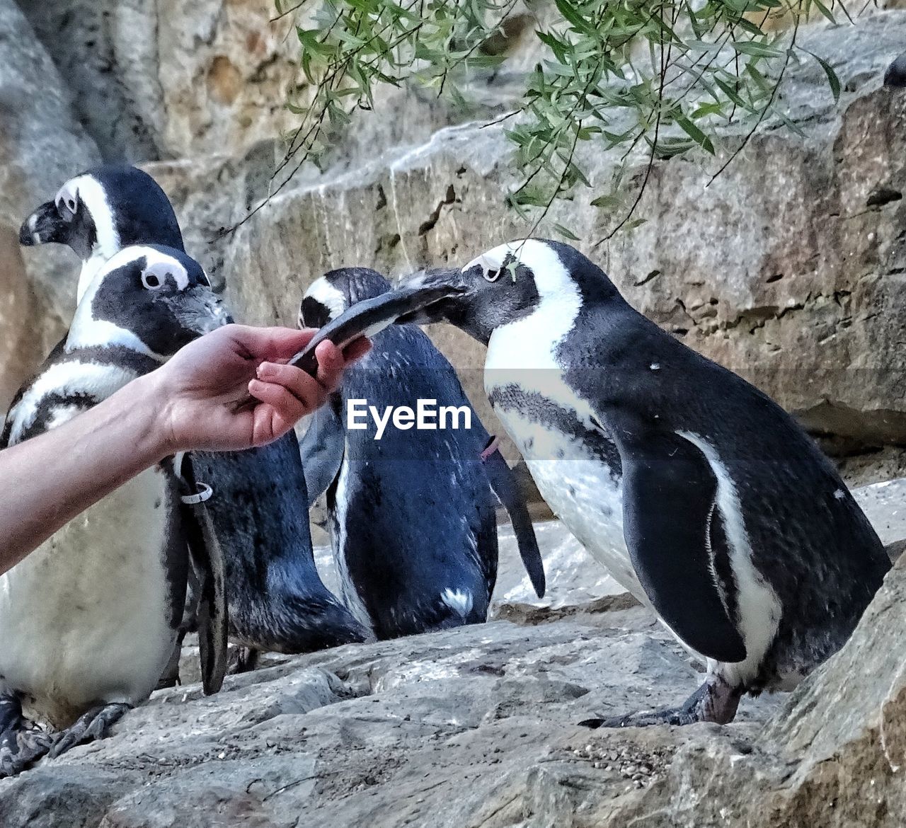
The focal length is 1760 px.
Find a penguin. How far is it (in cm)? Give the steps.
Location: (666, 471)
Endpoints: (478, 257), (829, 652)
Size in pixels = √((829 − 478)² + (652 − 257)²) = 528 px
Physical size ≈ 46.0 cm
Depth = focal length × physical size / size in pixels = 1760 × 46.0 / 528 = 153.3 cm
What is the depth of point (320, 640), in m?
2.127
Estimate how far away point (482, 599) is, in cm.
199.2
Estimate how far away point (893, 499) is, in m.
1.802
